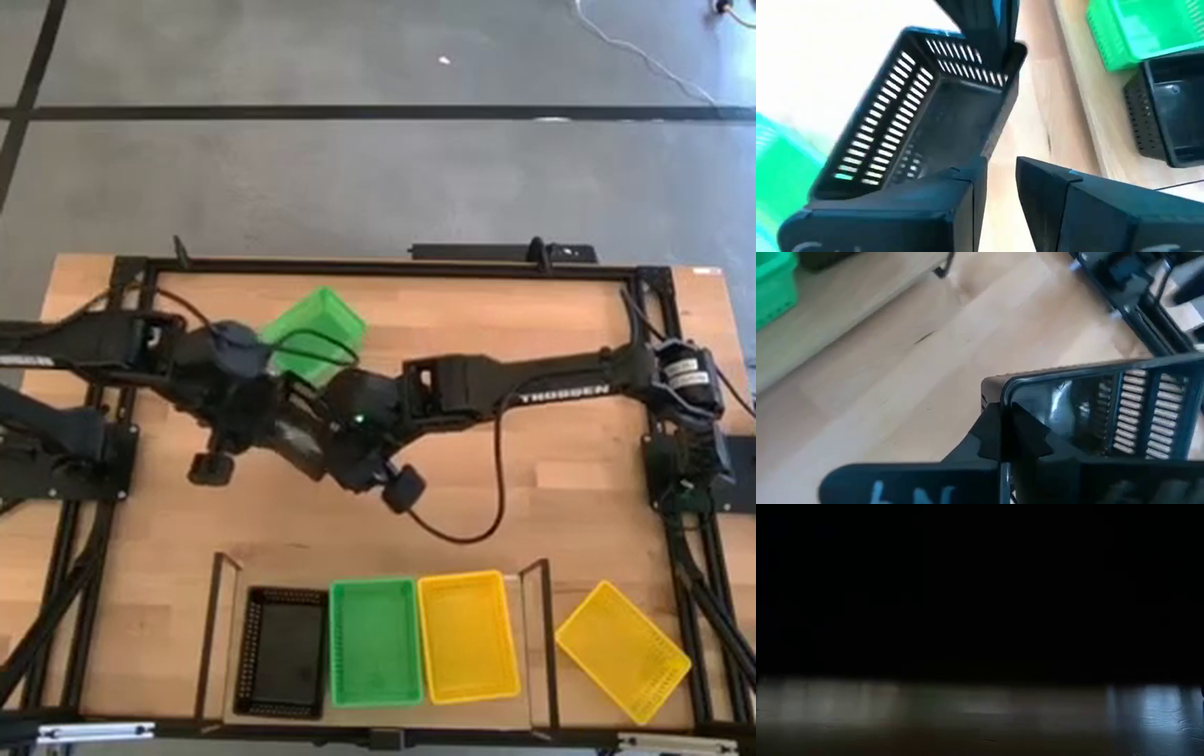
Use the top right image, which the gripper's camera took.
Horizontally, the black basket seen at (924, 120) is offset from the gripper to the left.
Measured along the approach axis, the fingertips are short of the black basket seen at (924, 120) by 11.8 centimetres.
